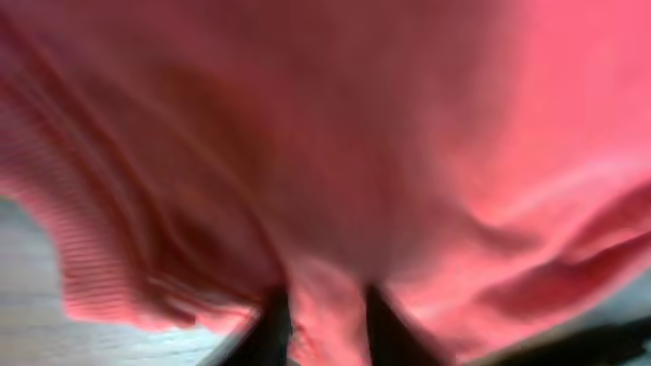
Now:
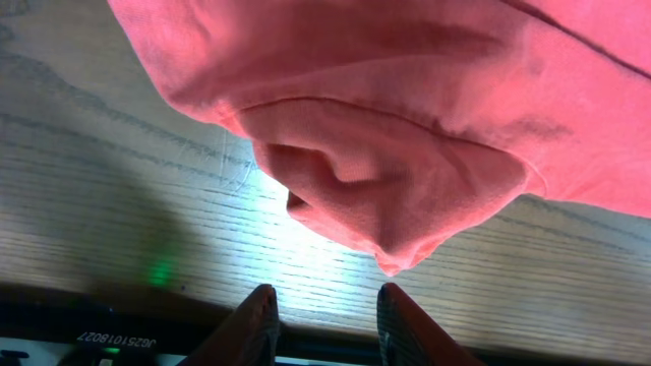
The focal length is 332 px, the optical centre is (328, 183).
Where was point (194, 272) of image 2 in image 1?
out of view
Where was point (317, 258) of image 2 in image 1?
out of view
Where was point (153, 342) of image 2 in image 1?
out of view
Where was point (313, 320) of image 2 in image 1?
out of view
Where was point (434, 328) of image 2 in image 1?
on the gripper
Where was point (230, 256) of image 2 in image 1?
out of view
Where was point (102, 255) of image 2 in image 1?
out of view
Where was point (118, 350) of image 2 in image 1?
out of view
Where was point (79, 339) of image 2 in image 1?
out of view
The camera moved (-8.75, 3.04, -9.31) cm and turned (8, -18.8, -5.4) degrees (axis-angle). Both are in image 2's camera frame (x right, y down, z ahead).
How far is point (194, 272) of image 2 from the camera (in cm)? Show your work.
Match in image 1: out of view, so can't triangulate
Estimated depth ≈ 21.1 cm
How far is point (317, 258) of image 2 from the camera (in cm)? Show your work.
Match in image 1: out of view, so can't triangulate
Estimated depth ≈ 20.8 cm
